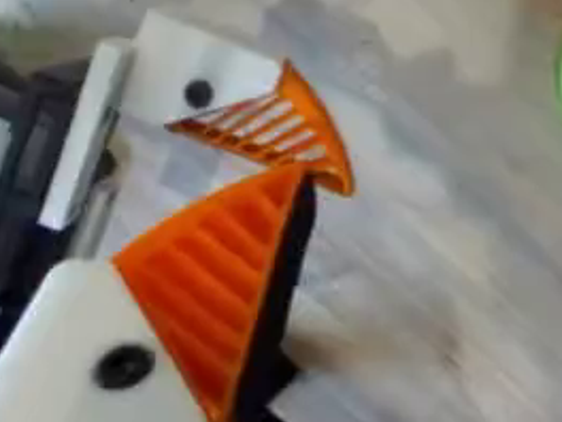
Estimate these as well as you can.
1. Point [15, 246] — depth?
~314mm
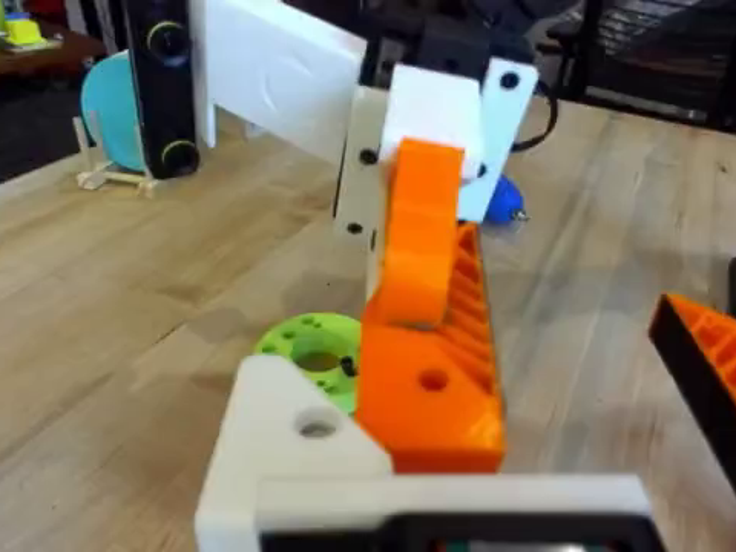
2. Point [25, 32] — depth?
~1368mm
